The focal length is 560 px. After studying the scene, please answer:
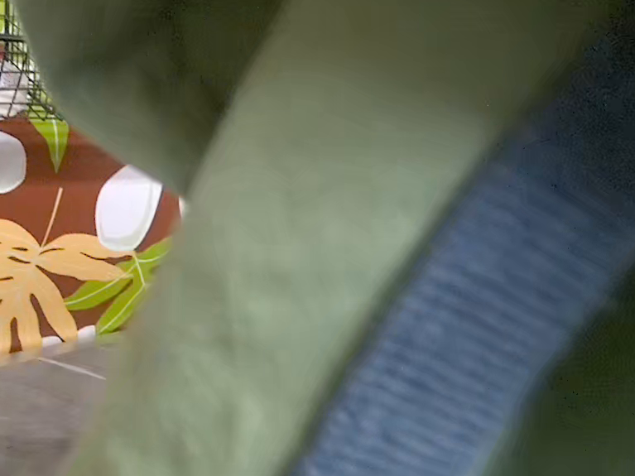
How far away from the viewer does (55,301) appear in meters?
0.57

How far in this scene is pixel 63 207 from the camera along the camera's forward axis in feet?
1.75

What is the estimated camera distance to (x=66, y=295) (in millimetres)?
577

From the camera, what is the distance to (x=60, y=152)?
0.51 m

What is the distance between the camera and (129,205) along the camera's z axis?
23.35 inches

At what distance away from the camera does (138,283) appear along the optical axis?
648 millimetres
